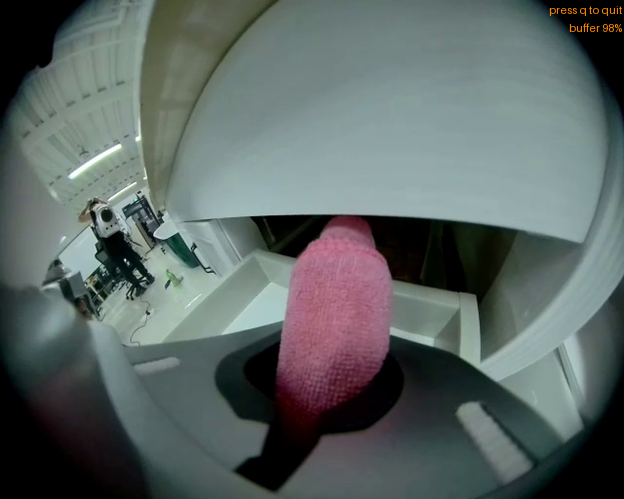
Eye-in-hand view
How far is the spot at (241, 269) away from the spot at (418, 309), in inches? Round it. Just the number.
8
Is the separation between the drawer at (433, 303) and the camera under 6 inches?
yes
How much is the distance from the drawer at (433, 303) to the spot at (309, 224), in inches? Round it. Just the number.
12
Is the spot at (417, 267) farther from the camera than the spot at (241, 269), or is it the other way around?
spot at (417, 267)
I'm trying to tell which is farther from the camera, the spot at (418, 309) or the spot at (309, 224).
spot at (309, 224)
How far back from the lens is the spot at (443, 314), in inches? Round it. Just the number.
3
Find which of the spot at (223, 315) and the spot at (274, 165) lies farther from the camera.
spot at (223, 315)
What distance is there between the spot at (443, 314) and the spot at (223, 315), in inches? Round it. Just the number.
10
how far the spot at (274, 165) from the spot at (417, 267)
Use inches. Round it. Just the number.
26
